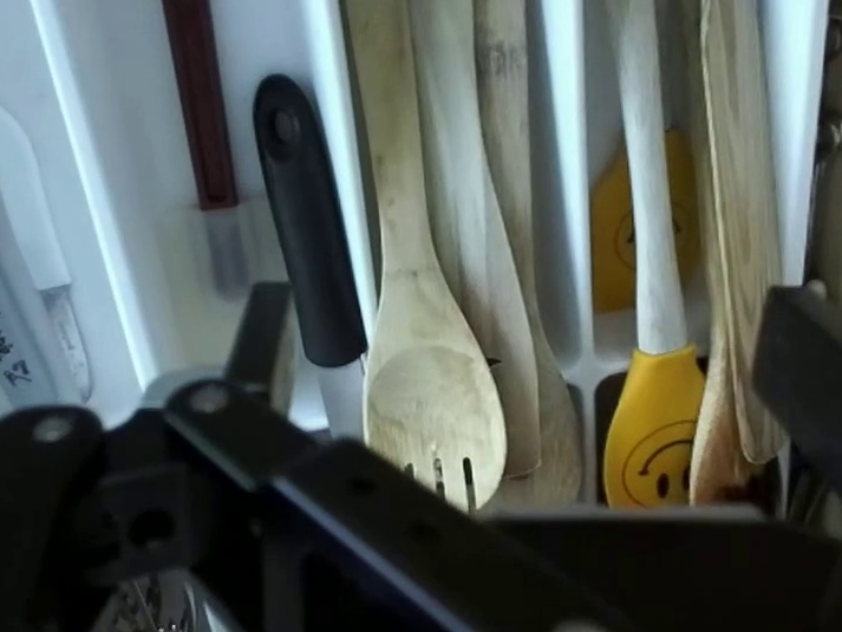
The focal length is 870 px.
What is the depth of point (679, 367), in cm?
37.5
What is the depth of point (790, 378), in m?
0.147
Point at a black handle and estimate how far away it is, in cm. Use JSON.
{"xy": [287, 131], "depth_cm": 35.6}
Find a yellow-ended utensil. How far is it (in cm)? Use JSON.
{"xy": [650, 441], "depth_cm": 38.6}
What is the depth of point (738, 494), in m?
0.391
